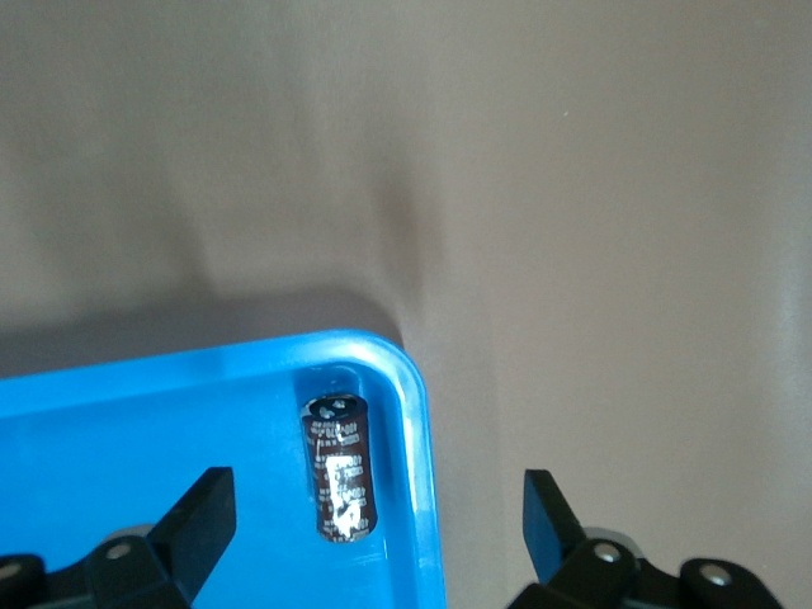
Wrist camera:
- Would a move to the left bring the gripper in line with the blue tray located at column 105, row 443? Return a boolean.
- True
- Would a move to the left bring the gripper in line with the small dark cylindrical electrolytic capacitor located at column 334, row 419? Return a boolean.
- True
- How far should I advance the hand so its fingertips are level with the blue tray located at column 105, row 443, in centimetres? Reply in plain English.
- The forward offset of the blue tray located at column 105, row 443 from the gripper's fingertips along the gripper's axis is 5.0 cm.
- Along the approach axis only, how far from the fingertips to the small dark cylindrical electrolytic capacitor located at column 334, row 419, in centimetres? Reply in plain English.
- In the pointing direction, the distance still to close between the jaws and the small dark cylindrical electrolytic capacitor located at column 334, row 419 is 4.1 cm.
